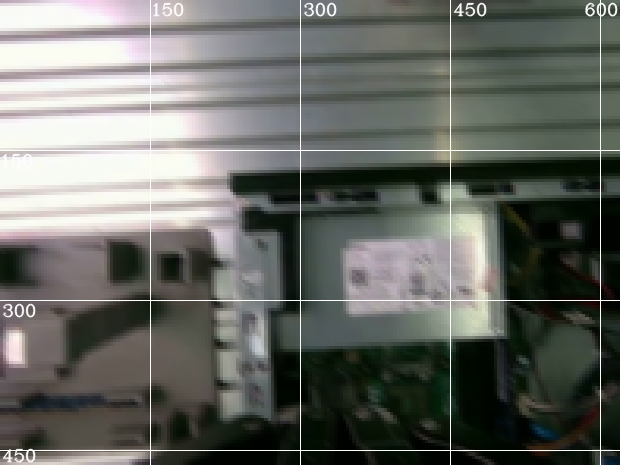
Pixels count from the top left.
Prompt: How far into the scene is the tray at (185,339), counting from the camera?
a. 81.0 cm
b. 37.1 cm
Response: b.

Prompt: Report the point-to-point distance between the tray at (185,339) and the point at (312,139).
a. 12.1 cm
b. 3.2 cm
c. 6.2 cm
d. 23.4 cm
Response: d.

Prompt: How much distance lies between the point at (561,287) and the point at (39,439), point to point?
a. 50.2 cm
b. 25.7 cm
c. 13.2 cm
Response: a.

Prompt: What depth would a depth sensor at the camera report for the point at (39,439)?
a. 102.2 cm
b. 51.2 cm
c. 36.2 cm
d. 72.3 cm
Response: c.

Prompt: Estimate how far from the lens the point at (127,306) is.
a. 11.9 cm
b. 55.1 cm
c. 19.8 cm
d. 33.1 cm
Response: d.

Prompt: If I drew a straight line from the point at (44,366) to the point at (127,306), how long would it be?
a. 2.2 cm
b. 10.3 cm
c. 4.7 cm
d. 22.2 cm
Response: b.

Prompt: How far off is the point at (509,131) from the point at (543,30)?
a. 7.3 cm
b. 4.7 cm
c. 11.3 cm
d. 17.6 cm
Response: c.

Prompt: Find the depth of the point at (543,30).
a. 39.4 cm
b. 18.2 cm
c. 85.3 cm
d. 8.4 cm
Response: a.

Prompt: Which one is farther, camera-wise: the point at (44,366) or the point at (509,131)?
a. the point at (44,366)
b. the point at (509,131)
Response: b.

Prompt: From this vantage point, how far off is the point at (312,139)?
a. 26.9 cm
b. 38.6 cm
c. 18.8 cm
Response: b.

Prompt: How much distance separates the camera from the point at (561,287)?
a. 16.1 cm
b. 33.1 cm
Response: b.

